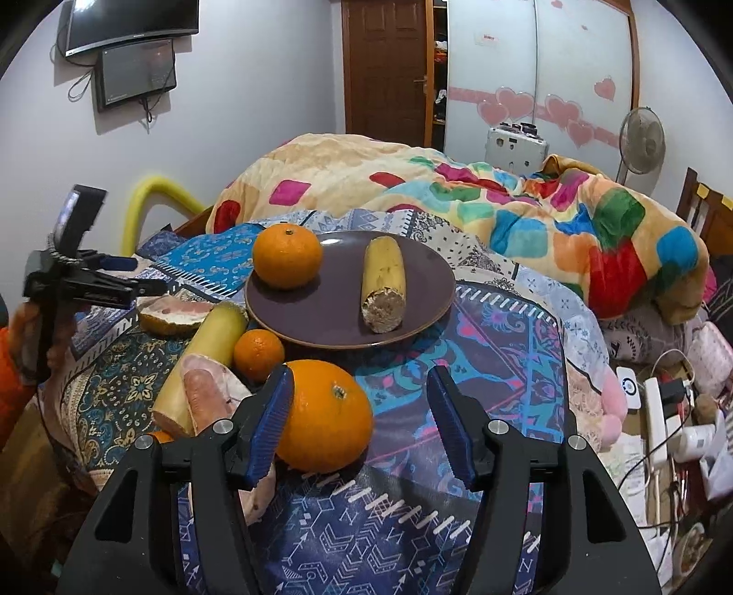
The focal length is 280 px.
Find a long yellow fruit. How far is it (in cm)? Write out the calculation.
Pixel: (383, 282)
Edge pixels: (362, 284), (405, 284)
Size in the image = 405 - 362 = 43 px
Physical size ~ 3.3 cm
Depth = focal length * physical size / size in the image = 280 * 3.3 / 43 = 21.5 cm
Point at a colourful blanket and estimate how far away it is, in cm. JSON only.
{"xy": [555, 224], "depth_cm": 49.3}
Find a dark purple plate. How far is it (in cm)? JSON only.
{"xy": [316, 315], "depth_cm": 24.3}
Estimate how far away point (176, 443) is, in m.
0.066
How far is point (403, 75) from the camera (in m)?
1.902
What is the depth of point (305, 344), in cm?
19.2
